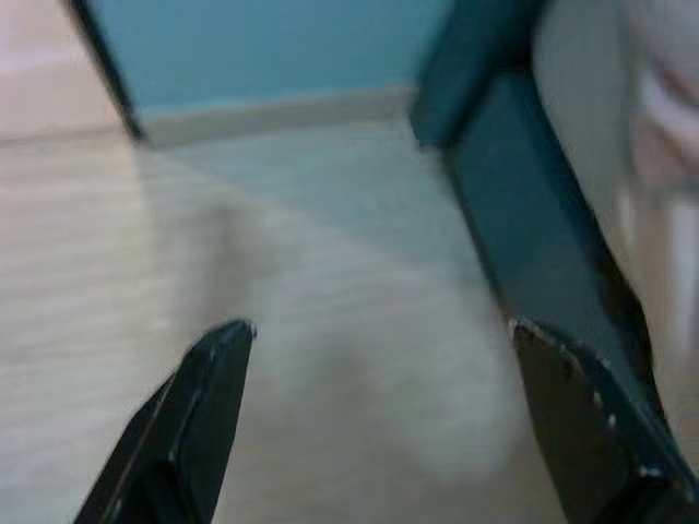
For the point at (x=20, y=447) and the point at (x=545, y=353), how much farther from the camera is the first?
about 415 mm
For the point at (x=169, y=326) and the point at (x=660, y=257), how much farther from the camera is the first?
about 200 mm
Report the point-to-point distance between the point at (x=169, y=326) and the point at (x=545, y=353).
about 574 mm
